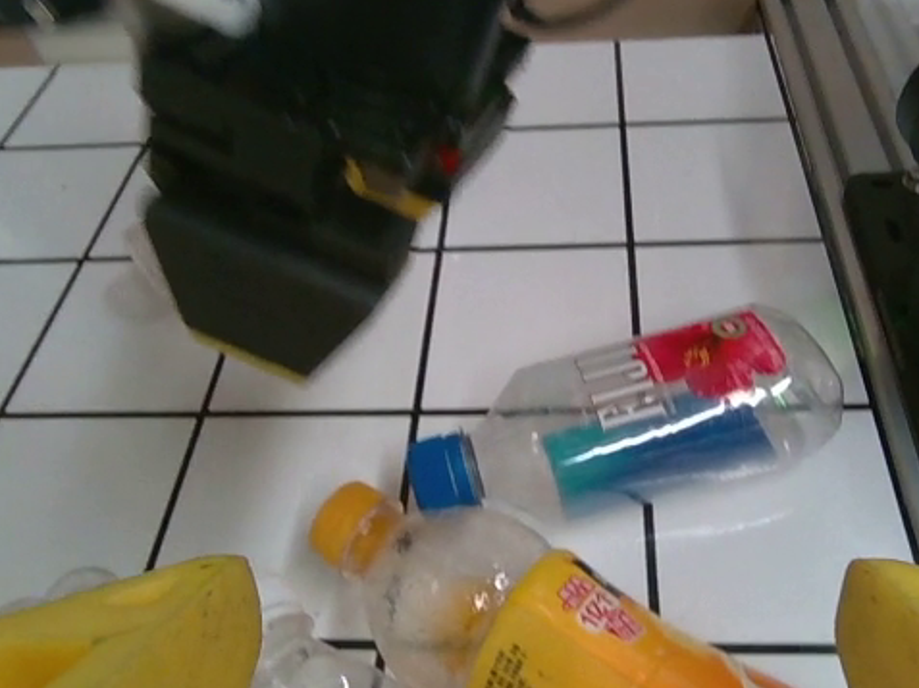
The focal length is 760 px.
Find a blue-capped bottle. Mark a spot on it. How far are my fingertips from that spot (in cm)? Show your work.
Where the fingertips would meet: pixel (547, 596), depth ~ 9.4 cm
Blue-capped bottle: pixel (729, 396), depth ~ 27.9 cm
Forward = object depth - fingertip depth = 27.9 - 9.4 = 18.5 cm
Right of the fingertips ~ 6.9 cm
Down from the fingertips ~ -0.6 cm
Straight-line distance = sqrt(forward**2 + right**2 + down**2) = sqrt(18.5**2 + 6.9**2 + (-0.6)**2) = 19.8 cm
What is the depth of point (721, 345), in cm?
28.6
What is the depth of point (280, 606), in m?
0.290
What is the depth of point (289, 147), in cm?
15.7
